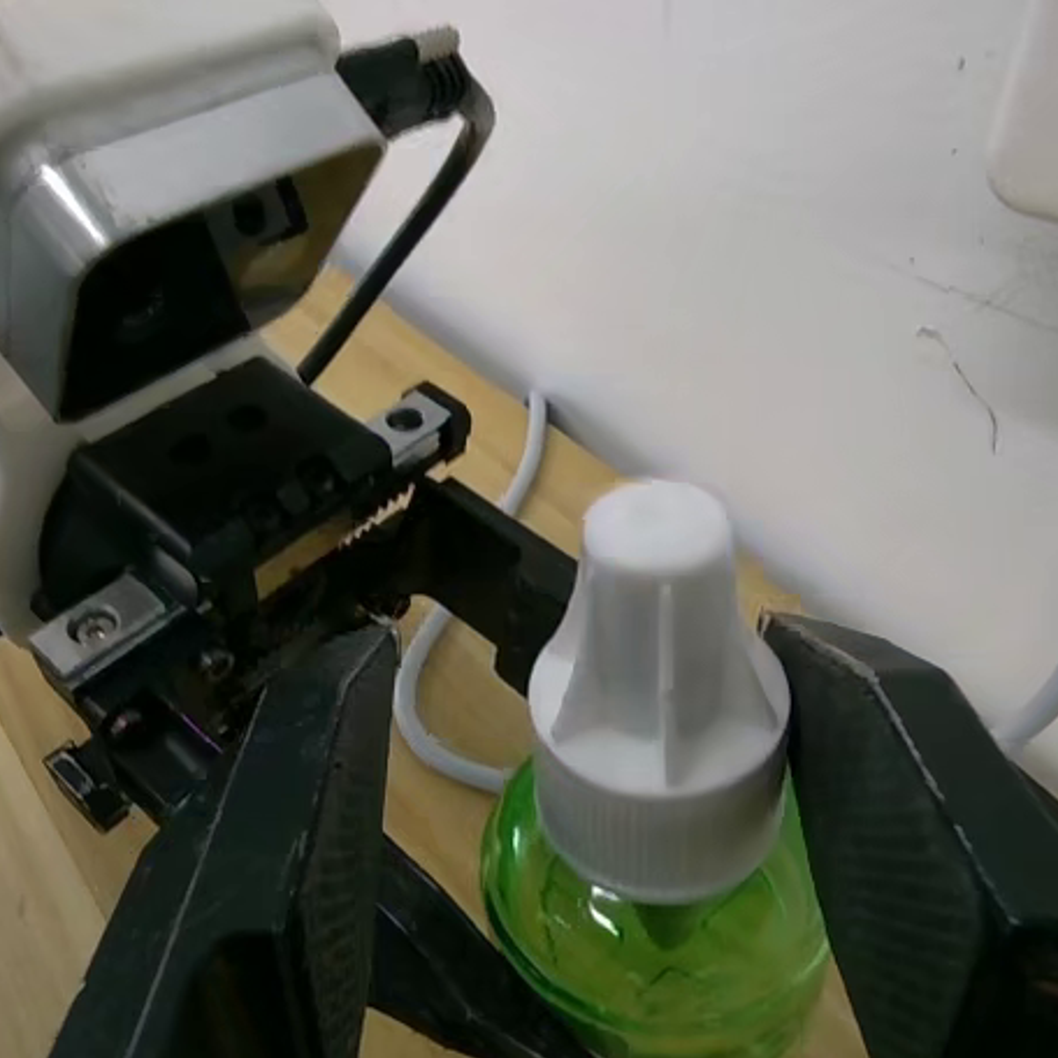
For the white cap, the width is 26 millimeters.
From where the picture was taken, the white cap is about 85 millimeters away.
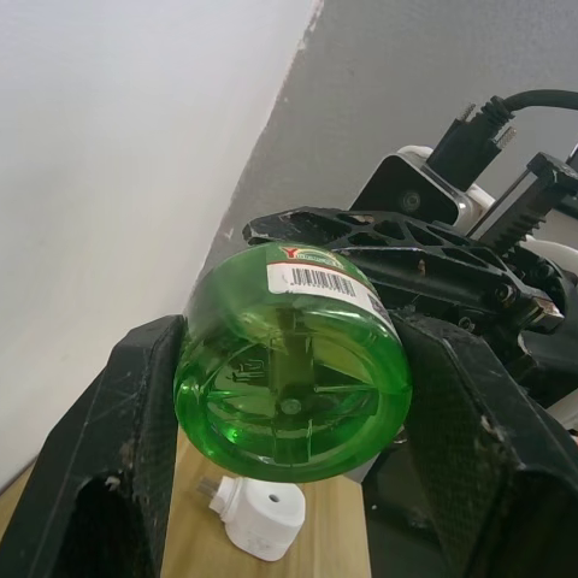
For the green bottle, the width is 41 millimeters.
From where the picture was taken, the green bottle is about 86 millimeters away.
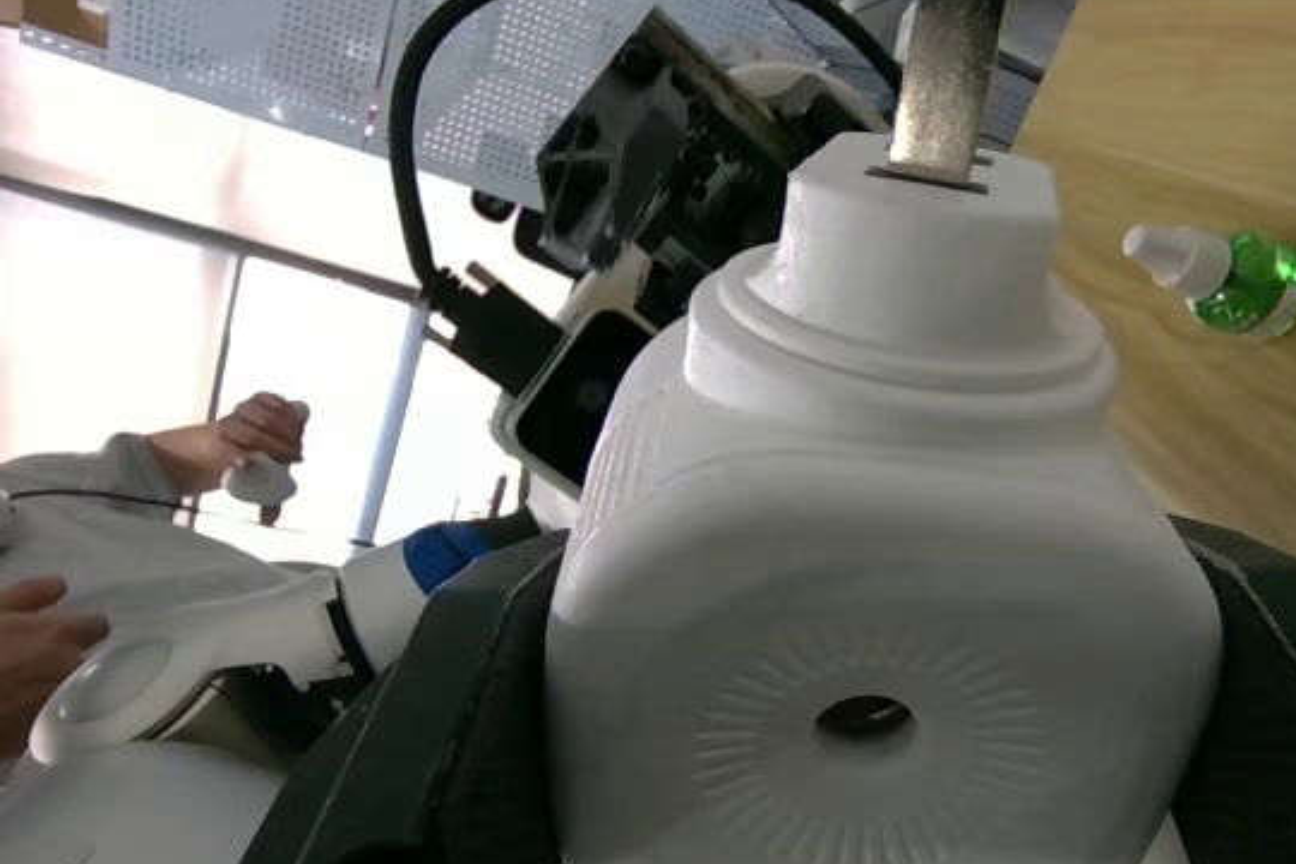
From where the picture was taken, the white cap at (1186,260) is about 389 millimeters away.
